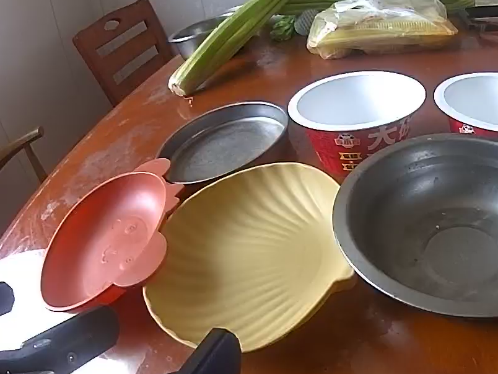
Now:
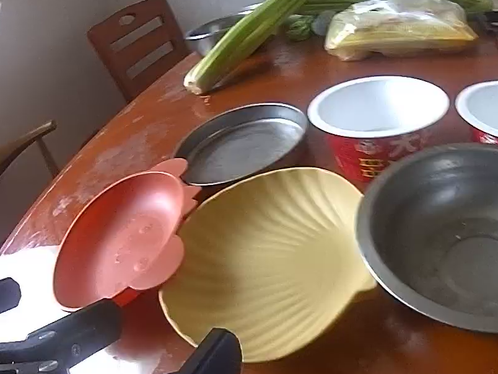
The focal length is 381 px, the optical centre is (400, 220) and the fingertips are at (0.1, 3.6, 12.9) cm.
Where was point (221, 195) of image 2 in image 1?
[203, 192]
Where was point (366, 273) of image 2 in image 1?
[345, 263]
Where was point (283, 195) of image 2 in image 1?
[264, 190]
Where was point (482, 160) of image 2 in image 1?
[460, 150]
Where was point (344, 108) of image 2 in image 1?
[323, 103]
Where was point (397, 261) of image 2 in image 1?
[376, 251]
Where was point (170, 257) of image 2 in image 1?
[153, 254]
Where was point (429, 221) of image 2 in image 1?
[409, 212]
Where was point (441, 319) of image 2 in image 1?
[421, 306]
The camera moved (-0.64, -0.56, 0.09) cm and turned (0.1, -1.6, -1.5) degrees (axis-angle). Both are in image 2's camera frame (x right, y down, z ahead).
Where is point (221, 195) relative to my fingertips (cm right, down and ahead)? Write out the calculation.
Same point in image 1: (203, 192)
Lens distortion: too large to triangulate
Depth by eye ≈ 25.5 cm
Right of the camera ≈ -13.0 cm
Down from the camera ≈ -1.8 cm
From the fingertips = (right, down, depth) - fingertips = (-13.0, -1.8, 25.5) - (0.1, 3.6, 12.9) = (-13.1, -5.4, 12.6) cm
Would closing now pinch that exact spot? no
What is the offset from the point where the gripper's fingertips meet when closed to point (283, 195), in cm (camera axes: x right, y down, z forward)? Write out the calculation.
Same point in image 1: (264, 190)
Lens distortion: small
Corrected for the turn = (264, 190) rotated by (-0.1, 1.6, 1.5) degrees = (277, 188)
Parallax in y = 188 - 195 = -7 px, too small to triangulate
Depth by eye ≈ 27.0 cm
Right of the camera ≈ -8.5 cm
Down from the camera ≈ -1.9 cm
From the fingertips = (right, down, depth) - fingertips = (-8.5, -1.9, 27.0) - (0.1, 3.6, 12.9) = (-8.6, -5.5, 14.1) cm
Would closing now pinch that exact spot? no
